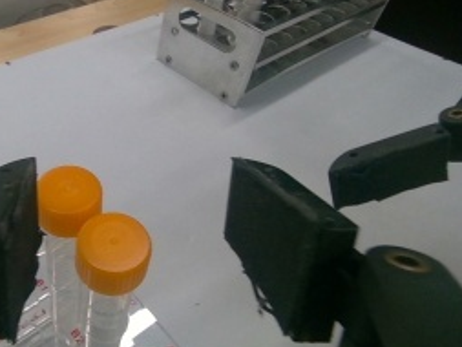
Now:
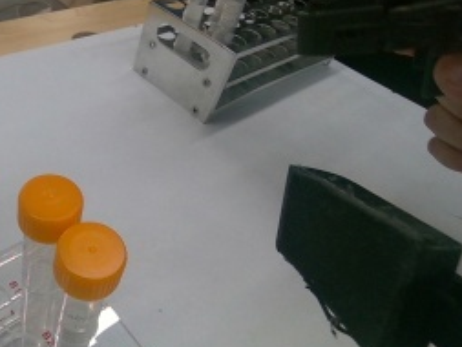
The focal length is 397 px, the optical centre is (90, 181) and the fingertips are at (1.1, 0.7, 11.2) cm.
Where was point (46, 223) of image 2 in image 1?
[65, 216]
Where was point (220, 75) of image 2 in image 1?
[247, 57]
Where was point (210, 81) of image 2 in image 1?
[238, 63]
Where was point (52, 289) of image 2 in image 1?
[80, 285]
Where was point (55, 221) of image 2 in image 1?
[74, 214]
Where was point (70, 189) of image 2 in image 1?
[87, 179]
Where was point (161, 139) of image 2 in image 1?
[189, 128]
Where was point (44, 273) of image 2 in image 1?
[71, 269]
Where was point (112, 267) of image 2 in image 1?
[135, 259]
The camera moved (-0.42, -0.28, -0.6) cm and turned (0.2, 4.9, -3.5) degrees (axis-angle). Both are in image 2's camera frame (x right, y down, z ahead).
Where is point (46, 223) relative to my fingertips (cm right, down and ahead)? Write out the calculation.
Match in image 1: (65, 216)
Lens distortion: small
Without the rotation = (65, 216) rotated by (-0.2, -4.9, 3.5) degrees = (28, 215)
Disparity in x = 28 - 46 = -18 px
Pixels from centre = 28 - 90 = -62 px
Depth = (focal length * move right - pixels from centre * move ahead) / disparity = (397 * (-0.42) - (-62) * (-0.6)) / (-18) = (-166.74 - 37.2) / (-18) = -203.94 / (-18) = 11.3 cm
Right of the camera = (x - centre x) * depth / focal length = (46 - 90) * 11.3 / 397 = -1.3 cm
Down from the camera = (y - centre y) * depth / focal length = (223 - 181) * 11.3 / 397 = 1.2 cm
From the fingertips = (right, down, depth) - fingertips = (-1.3, 1.2, 11.3) - (1.1, 0.7, 11.2) = (-2.4, 0.5, 0.1) cm
Would the fingertips close on that exact spot? maybe
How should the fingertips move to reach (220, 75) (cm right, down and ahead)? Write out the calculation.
Match in image 1: (247, 57)
Lens distortion: small
Without the rotation = (247, 57) rotated by (-0.2, -4.9, 3.5) degrees = (216, 71)
Disparity in x = 216 - 220 = -4 px, too small to triangulate
Depth: about 33.5 cm
Right of the camera = (x - centre x) * depth / focal length = (220 - 90) * 33.5 / 397 = 11.0 cm
Down from the camera = (y - centre y) * depth / focal length = (75 - 181) * 33.5 / 397 = -8.9 cm
From the fingertips = (right, down, depth) - fingertips = (11.0, -8.9, 33.5) - (1.1, 0.7, 11.2) = (9.9, -9.6, 22.3) cm
Would the fingertips close on that exact spot? no
